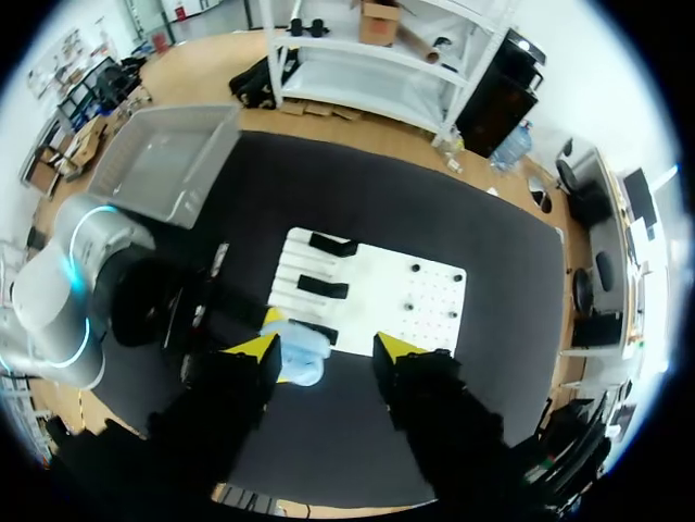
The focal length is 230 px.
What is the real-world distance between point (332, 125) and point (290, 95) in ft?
1.239

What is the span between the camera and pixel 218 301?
16.6 cm

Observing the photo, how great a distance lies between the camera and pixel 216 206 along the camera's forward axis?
0.350 m

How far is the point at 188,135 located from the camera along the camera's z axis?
39.6 cm

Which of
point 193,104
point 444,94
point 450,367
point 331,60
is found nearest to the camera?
point 450,367

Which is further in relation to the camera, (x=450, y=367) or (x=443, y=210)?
(x=443, y=210)

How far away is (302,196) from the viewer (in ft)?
1.190

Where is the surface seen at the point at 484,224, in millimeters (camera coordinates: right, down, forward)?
(295, -57, 377)

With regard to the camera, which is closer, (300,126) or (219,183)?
(219,183)

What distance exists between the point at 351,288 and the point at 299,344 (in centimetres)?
19.2

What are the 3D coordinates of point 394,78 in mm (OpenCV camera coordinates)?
(459, -1317, 1320)

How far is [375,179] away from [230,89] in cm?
170.7

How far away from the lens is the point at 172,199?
1.170 feet

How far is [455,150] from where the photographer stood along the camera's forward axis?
126.7cm

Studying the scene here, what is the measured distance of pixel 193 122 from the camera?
36.7 cm

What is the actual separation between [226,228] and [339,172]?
211 millimetres

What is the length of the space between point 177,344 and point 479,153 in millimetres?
1904

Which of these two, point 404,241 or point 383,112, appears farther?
point 383,112

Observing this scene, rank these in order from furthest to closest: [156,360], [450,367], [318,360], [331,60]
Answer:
[331,60], [156,360], [318,360], [450,367]

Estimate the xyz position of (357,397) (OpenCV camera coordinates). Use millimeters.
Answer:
(35, 210, 287)

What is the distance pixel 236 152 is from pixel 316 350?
1.291 ft

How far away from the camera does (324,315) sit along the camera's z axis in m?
0.312

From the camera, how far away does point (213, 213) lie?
1.134 feet
